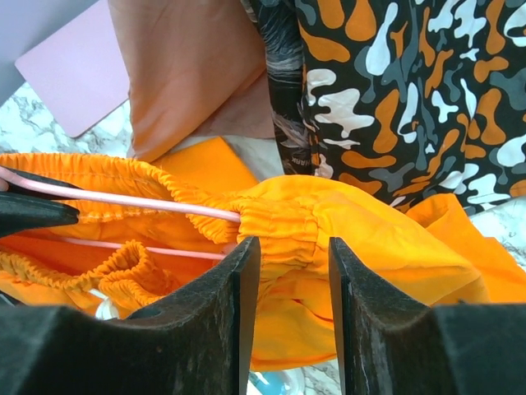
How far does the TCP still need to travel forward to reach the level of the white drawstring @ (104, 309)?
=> 13 millimeters
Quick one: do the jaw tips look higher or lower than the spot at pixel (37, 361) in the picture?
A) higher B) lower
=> A)
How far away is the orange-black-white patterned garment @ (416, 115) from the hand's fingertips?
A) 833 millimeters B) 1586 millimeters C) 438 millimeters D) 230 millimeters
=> D)
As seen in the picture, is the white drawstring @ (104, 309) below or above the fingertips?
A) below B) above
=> A)
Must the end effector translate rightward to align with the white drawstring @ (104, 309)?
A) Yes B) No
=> B)
